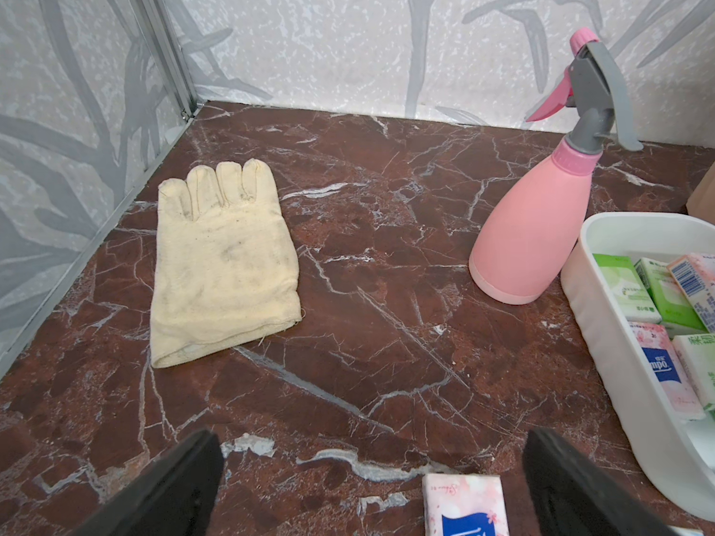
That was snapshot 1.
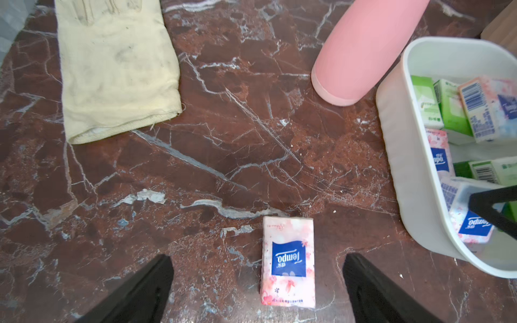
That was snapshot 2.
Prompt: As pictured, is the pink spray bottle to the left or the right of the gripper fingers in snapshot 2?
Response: Right

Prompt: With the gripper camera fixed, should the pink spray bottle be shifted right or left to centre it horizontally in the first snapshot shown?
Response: Left

